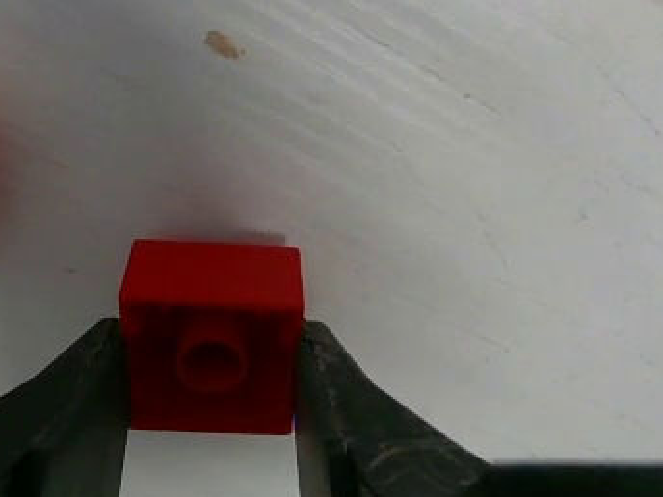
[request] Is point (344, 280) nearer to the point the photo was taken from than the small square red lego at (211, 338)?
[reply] no
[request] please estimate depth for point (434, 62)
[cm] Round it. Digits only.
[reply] 13
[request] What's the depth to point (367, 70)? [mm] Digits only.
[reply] 132
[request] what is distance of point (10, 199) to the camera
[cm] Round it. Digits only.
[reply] 14
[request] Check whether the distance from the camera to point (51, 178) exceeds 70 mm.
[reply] yes
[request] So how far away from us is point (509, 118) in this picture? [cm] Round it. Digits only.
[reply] 14
